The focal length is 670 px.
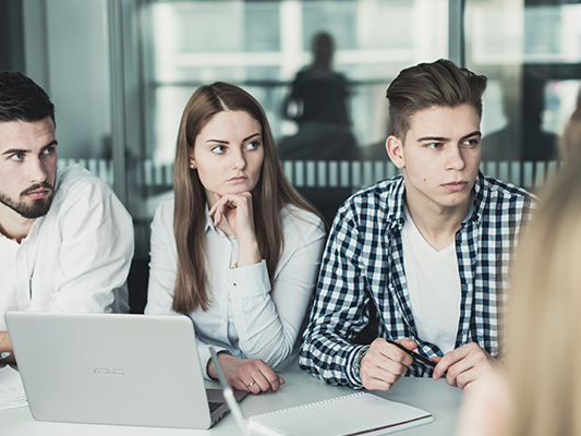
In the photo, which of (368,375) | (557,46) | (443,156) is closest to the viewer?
(368,375)

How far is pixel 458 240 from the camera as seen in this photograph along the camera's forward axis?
194 centimetres

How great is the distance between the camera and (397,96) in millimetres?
2039

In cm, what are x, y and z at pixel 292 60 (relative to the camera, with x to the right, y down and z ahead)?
(2, -101, 430)

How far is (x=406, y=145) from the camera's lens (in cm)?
200

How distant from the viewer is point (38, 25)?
4274mm

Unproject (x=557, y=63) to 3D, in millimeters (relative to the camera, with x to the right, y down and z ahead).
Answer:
(1543, -892, 3815)

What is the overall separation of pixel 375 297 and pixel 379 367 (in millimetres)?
464

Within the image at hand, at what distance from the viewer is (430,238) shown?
79.3 inches

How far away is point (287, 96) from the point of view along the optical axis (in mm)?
4291

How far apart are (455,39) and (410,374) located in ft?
8.41

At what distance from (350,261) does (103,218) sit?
815mm

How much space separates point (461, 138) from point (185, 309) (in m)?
0.99

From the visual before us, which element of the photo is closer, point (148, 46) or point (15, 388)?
point (15, 388)

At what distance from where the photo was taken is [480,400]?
0.62m

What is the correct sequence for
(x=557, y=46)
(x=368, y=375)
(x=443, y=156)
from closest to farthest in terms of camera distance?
(x=368, y=375)
(x=443, y=156)
(x=557, y=46)

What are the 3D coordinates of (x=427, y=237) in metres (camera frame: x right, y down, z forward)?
(0.42, 0.06, 2.02)

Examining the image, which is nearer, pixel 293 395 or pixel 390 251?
pixel 293 395

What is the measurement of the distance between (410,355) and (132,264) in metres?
1.56

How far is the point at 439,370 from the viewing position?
1.48 metres

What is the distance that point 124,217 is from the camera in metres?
2.29

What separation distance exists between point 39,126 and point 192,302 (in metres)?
0.73
